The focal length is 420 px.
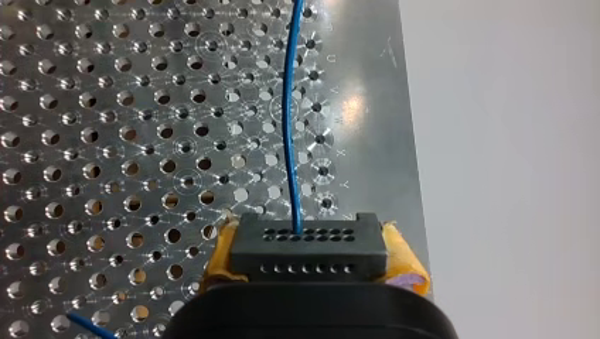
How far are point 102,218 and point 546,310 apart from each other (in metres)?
0.284

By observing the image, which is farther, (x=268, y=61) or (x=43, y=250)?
(x=268, y=61)

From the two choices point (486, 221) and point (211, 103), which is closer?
point (211, 103)

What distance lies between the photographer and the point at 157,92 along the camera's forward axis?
0.808 feet

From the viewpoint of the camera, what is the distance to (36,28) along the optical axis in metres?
0.237

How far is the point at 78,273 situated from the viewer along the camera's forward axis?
0.229 m

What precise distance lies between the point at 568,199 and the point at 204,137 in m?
0.247

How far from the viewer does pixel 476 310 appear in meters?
0.275

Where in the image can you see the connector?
(307, 247)

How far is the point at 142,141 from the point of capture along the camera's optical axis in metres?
0.241

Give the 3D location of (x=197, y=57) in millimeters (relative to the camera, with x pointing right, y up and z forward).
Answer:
(-62, 74, 253)

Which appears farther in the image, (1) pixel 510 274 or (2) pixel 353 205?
(1) pixel 510 274

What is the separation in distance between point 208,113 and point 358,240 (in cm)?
16.1

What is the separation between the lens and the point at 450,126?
0.928ft

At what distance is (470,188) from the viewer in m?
0.281

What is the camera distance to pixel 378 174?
0.265 metres

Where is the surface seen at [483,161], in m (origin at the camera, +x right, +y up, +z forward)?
(0.121, 0.013, 0.285)

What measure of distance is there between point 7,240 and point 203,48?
0.149 meters
